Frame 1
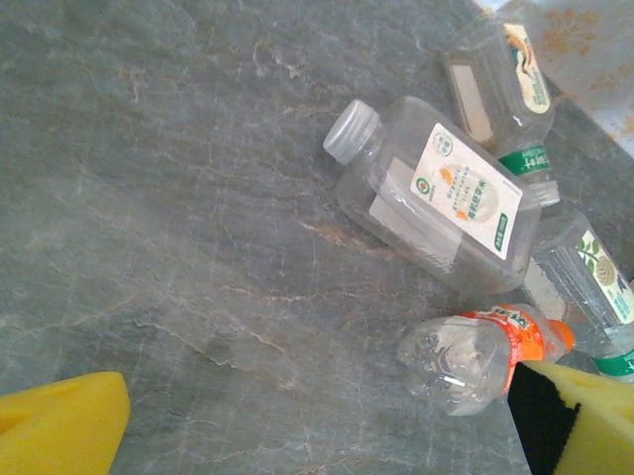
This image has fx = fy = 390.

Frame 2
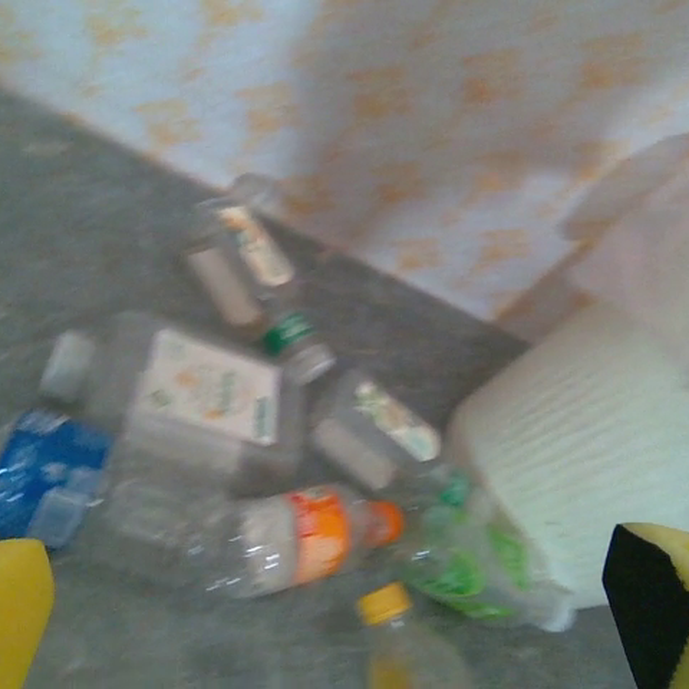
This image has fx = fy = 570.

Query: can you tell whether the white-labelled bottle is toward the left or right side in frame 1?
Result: right
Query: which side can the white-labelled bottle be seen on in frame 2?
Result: left
